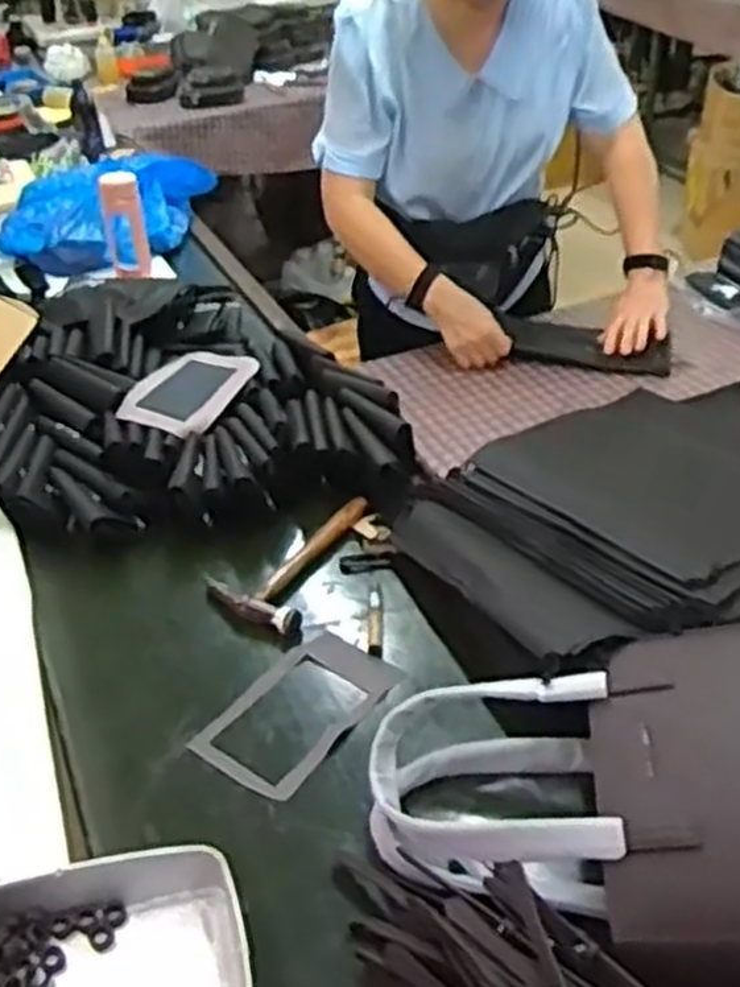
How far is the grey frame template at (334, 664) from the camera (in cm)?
100.5
